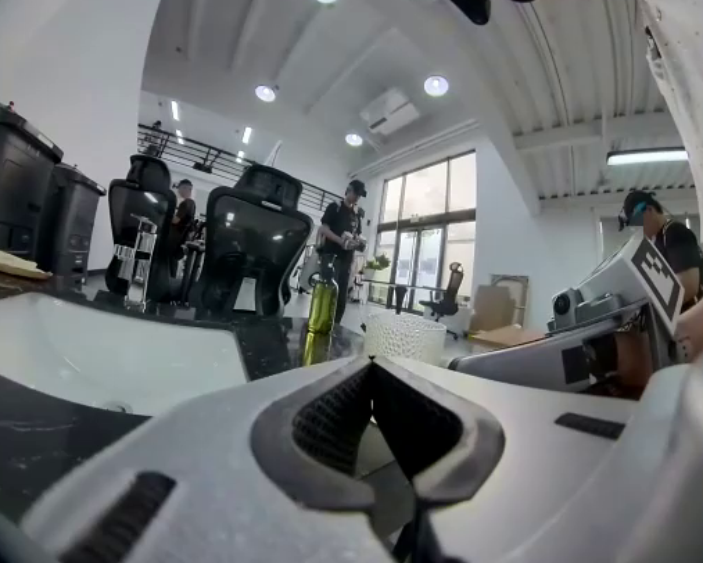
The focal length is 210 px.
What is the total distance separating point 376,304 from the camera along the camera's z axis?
525.9 centimetres

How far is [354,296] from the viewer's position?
4.983 meters

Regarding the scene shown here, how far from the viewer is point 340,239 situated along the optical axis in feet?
6.220

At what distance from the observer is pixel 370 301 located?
5383 millimetres
